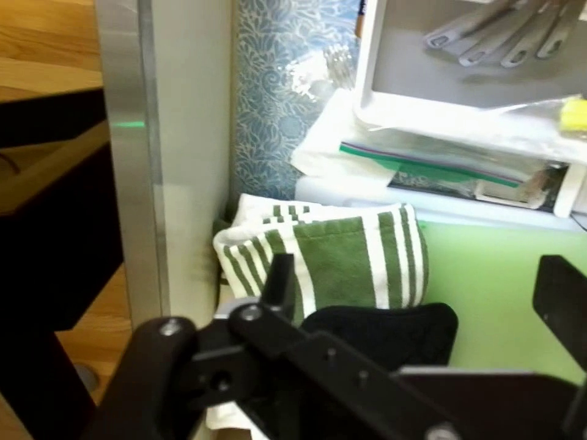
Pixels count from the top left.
* **the surface at <347, 295> vs the surface at <153, 140> nearer camera:** The surface at <153, 140>.
* **distance camera to the surface at <537, 233>:** 40.4 cm.
* **the surface at <413, 170> to the surface at <153, 140> straight line:** 25.9 cm.
